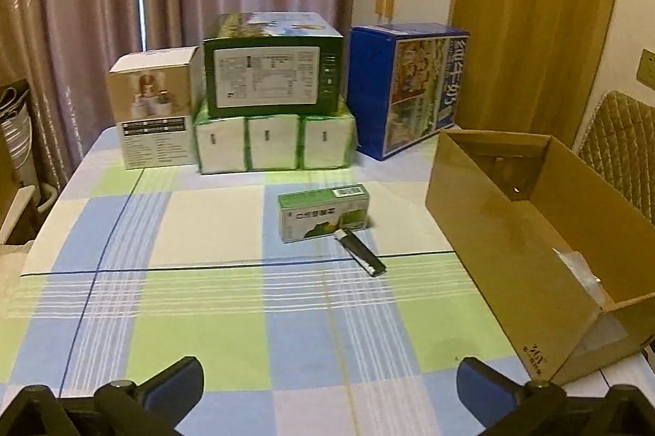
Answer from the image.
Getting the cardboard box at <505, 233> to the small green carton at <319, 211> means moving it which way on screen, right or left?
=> Left.
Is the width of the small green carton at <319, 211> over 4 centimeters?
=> Yes.
